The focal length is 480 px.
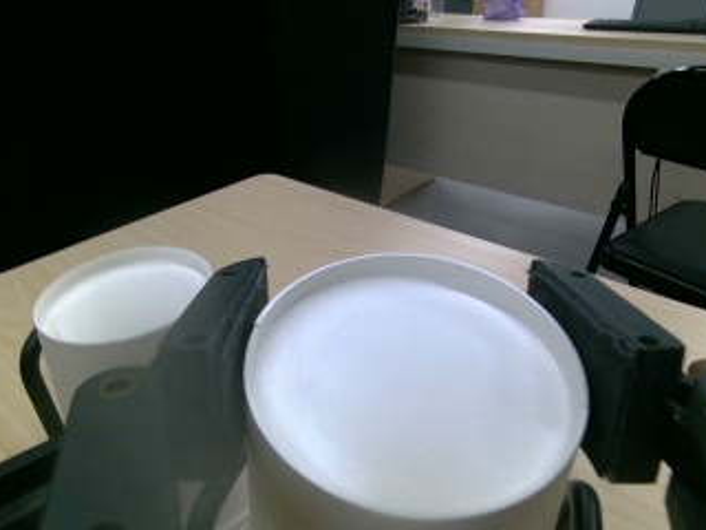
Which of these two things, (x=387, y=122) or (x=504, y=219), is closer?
(x=387, y=122)

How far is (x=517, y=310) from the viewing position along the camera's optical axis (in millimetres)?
90

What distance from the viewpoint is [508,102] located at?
56.87 inches

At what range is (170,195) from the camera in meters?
1.110

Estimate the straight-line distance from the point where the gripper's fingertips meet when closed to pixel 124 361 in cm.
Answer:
7.9

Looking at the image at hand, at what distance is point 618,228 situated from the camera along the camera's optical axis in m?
1.199

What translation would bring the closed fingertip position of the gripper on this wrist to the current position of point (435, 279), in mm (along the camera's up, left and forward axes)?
(3, -8, -15)

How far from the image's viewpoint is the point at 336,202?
572 mm

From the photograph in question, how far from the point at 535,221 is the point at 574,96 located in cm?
42.1

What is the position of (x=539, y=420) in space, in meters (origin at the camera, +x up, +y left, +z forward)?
(-0.024, -0.028, 0.072)

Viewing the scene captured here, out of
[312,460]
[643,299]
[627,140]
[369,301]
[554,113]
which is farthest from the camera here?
[554,113]

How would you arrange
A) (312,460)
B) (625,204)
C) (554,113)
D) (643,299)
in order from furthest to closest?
(554,113)
(625,204)
(643,299)
(312,460)

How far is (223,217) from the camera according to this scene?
0.544 m

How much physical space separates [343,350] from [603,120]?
57.11 inches

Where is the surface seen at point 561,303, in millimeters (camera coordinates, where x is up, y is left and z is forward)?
(-7, -40, 91)

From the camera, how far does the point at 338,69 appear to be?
1.250m

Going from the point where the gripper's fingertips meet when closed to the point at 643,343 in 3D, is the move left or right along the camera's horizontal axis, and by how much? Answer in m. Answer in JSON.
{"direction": "right", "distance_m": 0.035}

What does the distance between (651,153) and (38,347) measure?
37.92 inches

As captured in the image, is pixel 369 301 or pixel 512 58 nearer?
pixel 369 301

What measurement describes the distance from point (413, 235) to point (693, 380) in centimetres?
43.5

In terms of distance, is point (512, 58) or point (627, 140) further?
point (512, 58)

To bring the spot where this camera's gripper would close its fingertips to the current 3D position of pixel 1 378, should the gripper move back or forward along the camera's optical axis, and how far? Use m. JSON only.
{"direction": "forward", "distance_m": 0.220}

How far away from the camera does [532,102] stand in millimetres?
1400

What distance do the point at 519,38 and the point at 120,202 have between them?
1.134m

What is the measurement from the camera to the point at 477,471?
6.6 cm

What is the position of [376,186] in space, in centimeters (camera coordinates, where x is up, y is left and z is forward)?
(24.6, -7.3, 150.6)

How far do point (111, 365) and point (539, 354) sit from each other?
11.2 cm
